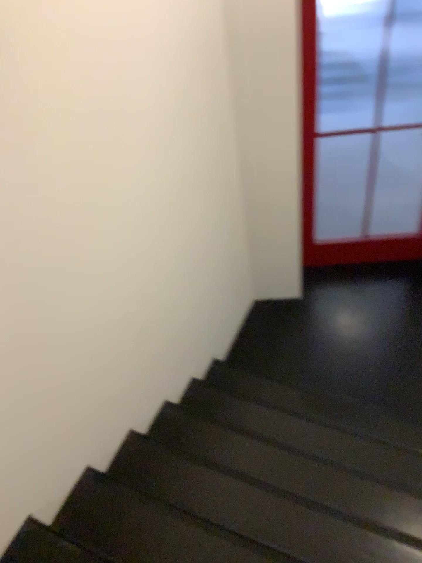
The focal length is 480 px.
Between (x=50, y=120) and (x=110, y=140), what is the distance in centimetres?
30

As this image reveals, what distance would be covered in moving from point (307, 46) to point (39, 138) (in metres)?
1.85

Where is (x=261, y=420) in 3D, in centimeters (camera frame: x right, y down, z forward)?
(26, 73, 249)

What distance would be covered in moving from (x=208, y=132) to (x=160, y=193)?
0.54m

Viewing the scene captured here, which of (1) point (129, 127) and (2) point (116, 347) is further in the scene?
(2) point (116, 347)

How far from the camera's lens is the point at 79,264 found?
1.67 meters

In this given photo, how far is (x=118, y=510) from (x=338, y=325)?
2067 millimetres

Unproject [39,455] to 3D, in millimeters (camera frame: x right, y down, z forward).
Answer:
(-606, 616, 1671)

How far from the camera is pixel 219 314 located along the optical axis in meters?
3.08

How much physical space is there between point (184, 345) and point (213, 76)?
1.41 metres

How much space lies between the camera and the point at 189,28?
2027mm

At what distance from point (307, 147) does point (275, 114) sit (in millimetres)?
684

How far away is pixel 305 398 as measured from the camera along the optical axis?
9.07 feet

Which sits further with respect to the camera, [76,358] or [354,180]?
[354,180]

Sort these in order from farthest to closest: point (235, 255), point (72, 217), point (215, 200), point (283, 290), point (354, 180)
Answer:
point (354, 180), point (283, 290), point (235, 255), point (215, 200), point (72, 217)

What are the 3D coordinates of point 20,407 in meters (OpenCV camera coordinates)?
(-0.62, 0.41, 1.53)

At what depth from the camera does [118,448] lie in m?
2.16

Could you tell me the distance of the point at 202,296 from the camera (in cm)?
276

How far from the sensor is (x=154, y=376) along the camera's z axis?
7.80ft

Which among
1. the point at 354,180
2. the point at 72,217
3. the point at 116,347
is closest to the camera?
the point at 72,217

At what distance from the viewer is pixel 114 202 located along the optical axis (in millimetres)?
1785

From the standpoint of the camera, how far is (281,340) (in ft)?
10.9

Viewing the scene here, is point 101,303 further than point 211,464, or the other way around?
point 211,464
